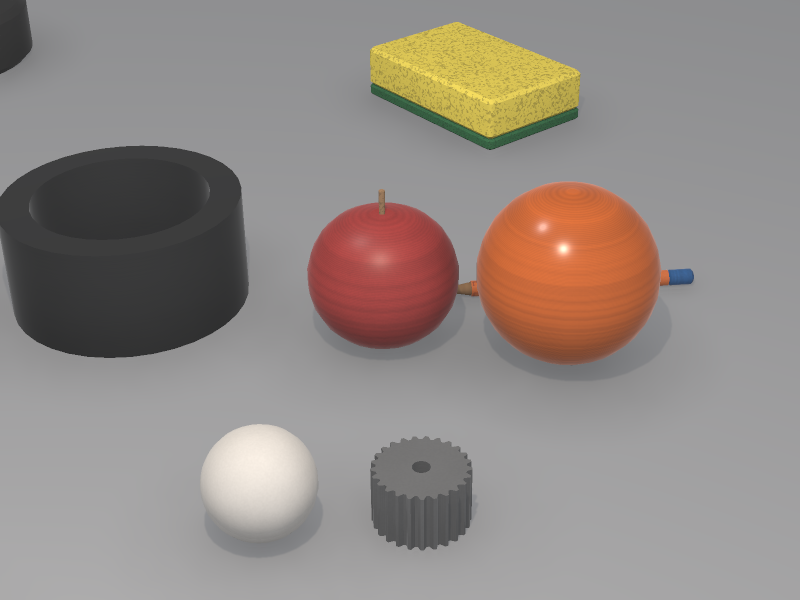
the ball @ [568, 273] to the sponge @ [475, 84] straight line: 10 inches.
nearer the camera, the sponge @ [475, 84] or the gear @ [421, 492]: The gear.
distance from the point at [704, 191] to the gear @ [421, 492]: 12 inches.
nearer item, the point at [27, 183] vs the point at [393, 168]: The point at [27, 183].
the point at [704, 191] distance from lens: 27 inches.
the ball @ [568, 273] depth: 20 inches.
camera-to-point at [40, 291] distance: 22 inches.
